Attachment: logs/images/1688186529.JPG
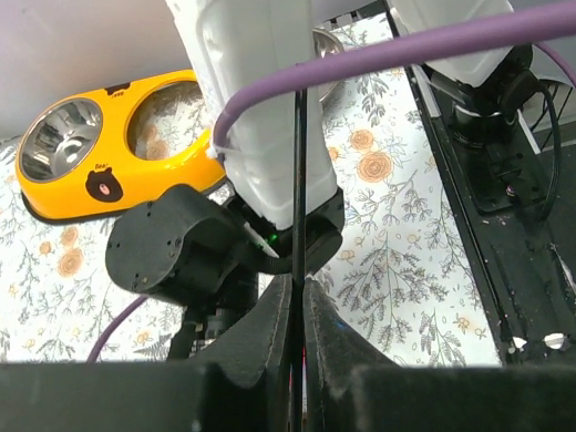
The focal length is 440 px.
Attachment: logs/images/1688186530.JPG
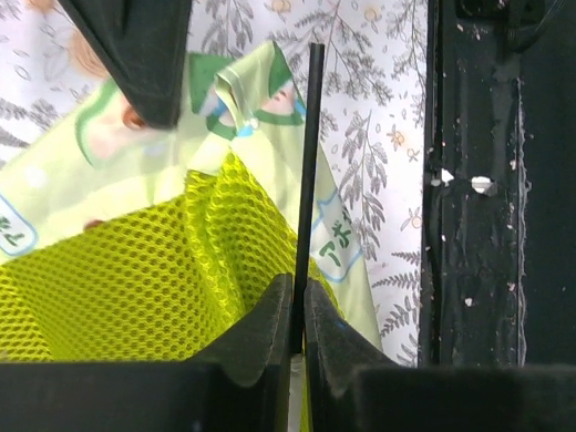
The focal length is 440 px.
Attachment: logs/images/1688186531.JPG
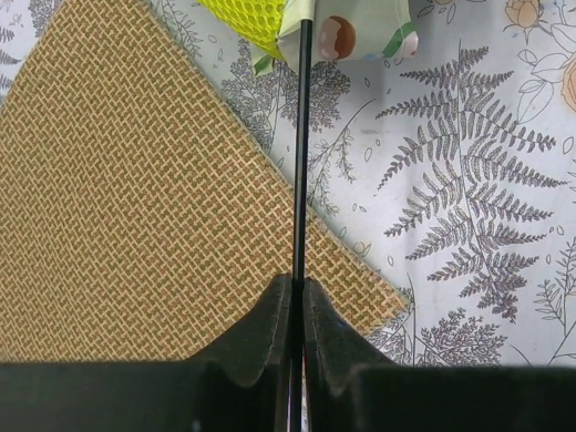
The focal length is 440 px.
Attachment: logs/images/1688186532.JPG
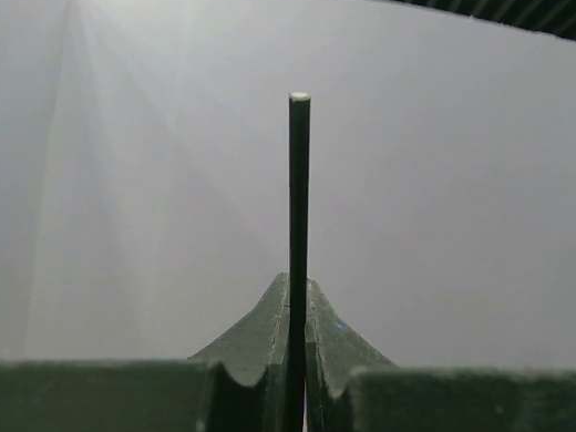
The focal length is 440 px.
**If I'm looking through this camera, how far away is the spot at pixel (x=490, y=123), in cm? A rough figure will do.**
roughly 62 cm

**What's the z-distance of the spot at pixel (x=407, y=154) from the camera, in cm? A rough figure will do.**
roughly 64 cm

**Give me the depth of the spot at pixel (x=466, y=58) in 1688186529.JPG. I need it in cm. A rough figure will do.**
roughly 31 cm

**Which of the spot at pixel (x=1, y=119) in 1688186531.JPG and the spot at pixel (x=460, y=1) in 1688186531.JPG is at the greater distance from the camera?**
the spot at pixel (x=1, y=119) in 1688186531.JPG

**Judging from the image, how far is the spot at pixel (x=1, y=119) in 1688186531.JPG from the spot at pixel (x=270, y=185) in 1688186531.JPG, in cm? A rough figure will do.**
roughly 26 cm

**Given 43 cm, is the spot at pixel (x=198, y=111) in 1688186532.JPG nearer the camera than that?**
no

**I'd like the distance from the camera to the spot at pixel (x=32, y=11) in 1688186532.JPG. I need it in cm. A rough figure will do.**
roughly 68 cm

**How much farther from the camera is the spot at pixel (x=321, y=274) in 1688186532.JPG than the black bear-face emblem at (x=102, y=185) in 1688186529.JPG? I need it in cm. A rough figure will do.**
11 cm

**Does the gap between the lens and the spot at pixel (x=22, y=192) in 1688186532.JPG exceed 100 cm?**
no

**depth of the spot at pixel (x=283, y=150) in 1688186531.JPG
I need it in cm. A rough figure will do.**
roughly 29 cm

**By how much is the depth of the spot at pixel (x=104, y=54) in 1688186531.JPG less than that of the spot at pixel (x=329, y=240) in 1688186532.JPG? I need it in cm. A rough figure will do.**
33 cm

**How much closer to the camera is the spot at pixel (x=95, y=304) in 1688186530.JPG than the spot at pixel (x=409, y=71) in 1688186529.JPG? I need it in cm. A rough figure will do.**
34 cm

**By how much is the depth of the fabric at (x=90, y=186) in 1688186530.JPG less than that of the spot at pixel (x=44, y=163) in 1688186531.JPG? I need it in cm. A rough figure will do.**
18 cm

